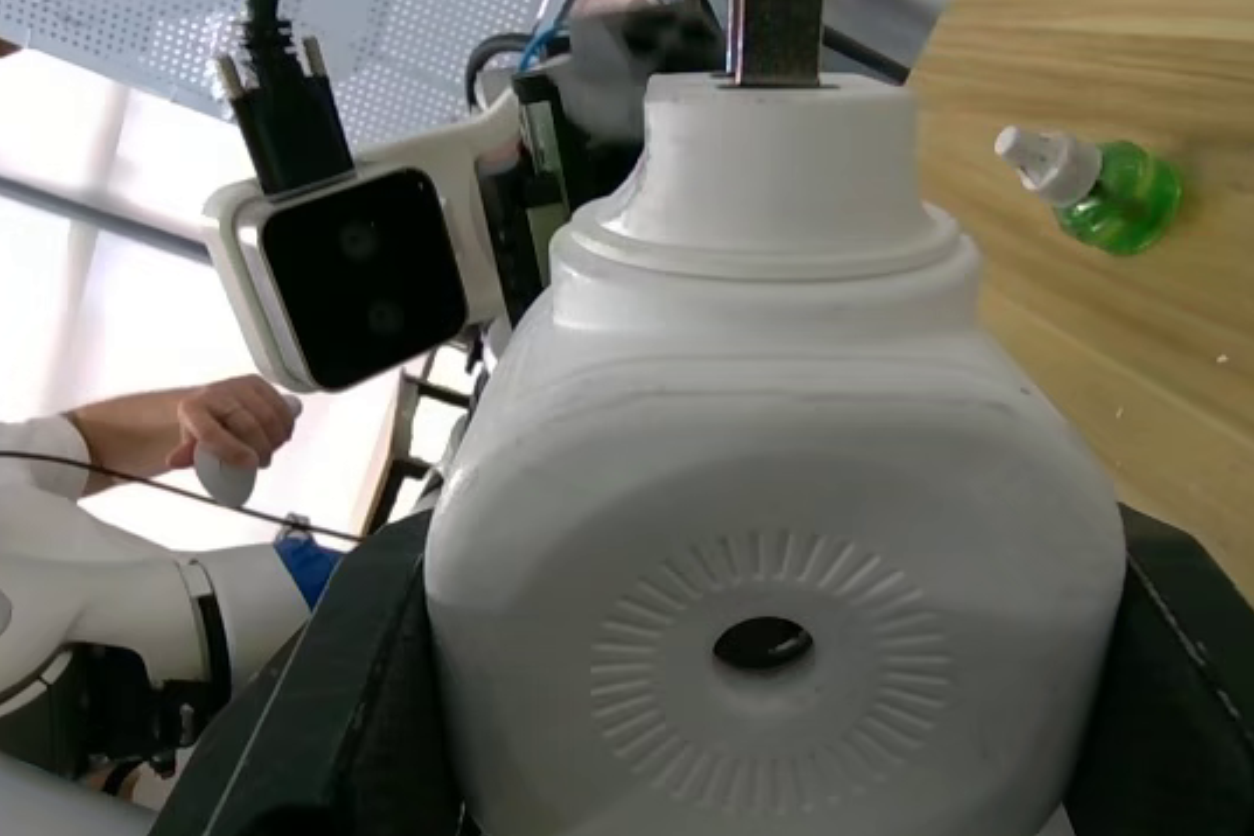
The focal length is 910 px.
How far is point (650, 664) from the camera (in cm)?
7.6
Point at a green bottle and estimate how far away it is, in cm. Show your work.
Location: (1115, 194)
Opposite edges: (1061, 226), (1103, 142)
Size in pixels = sqrt((1103 - 1061)**2 + (226 - 142)**2) = 94 px
True size ~ 3.9 cm
Depth = focal length * true size / size in pixels = 910 * 3.9 / 94 = 37.8 cm
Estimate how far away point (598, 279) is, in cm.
7.5
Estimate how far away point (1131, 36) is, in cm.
46.6
